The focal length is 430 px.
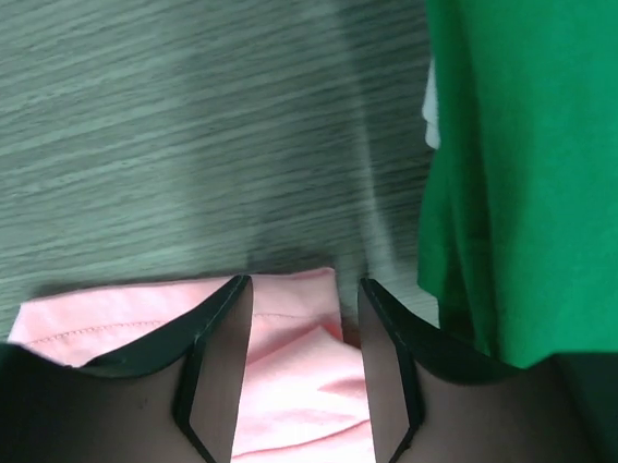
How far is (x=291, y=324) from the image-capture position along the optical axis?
0.160 meters

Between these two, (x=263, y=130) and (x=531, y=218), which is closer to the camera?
(x=531, y=218)

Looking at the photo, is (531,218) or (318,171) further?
(318,171)

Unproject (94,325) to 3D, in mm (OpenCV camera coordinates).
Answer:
(-84, 37, 165)

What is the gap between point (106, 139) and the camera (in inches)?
5.36

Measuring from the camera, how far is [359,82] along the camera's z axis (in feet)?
0.412

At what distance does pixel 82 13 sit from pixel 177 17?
27mm

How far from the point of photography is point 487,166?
7.1 centimetres

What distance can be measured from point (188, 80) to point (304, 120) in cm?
3.7

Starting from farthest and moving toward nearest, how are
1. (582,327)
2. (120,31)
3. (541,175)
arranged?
(120,31), (582,327), (541,175)

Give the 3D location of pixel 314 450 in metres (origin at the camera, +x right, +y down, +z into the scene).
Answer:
(0.002, 0.097, 0.187)

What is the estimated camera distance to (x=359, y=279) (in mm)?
152

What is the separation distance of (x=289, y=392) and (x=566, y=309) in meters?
0.115

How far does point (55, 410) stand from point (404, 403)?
55mm

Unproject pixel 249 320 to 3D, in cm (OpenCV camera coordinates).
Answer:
(-2.0, 3.0, 14.1)

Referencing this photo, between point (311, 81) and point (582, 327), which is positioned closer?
point (582, 327)

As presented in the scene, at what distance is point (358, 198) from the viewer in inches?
5.52

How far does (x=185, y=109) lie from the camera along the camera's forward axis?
0.430 ft

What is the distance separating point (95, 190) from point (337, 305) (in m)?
0.093

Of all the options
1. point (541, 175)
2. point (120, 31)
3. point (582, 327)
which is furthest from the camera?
point (120, 31)

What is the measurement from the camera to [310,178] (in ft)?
0.453

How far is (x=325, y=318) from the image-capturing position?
15.8 cm

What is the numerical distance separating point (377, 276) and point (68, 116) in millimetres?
114
